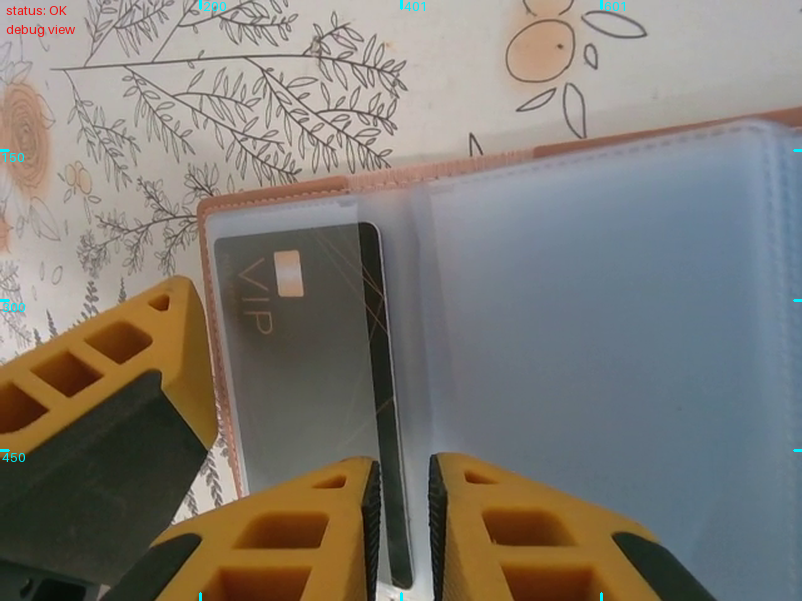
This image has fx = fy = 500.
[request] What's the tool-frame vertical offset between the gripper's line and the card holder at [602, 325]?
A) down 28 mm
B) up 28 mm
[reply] B
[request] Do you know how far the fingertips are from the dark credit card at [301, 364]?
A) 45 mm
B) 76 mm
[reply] A
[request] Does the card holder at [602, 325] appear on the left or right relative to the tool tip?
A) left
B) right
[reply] B
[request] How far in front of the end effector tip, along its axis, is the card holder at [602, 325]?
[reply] 9 mm.
